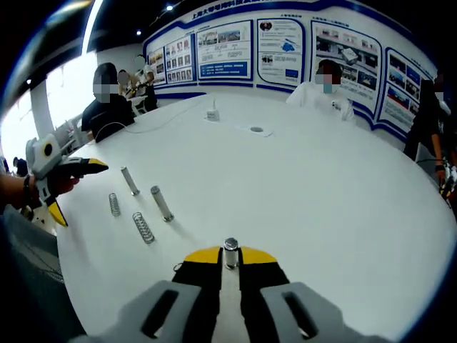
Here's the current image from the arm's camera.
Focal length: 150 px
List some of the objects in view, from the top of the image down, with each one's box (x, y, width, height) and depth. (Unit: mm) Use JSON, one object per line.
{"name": "metal spring", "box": [109, 193, 12, 24], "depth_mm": 200}
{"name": "metal spring", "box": [132, 212, 23, 32], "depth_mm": 182}

